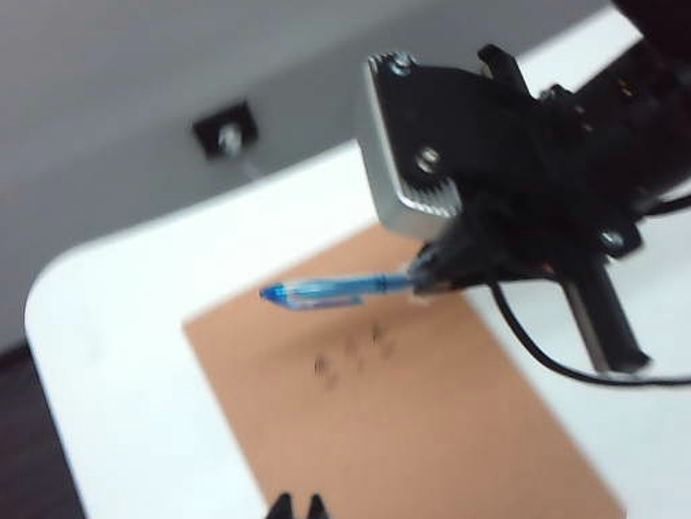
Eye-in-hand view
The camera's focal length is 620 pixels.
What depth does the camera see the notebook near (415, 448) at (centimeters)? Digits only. 37.5
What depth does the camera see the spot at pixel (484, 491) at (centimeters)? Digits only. 35.8
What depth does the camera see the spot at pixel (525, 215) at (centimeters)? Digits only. 24.4
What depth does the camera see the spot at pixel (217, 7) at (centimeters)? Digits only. 73.7
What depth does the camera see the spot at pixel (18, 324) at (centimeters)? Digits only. 109.7
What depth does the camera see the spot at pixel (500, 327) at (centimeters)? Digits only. 40.5
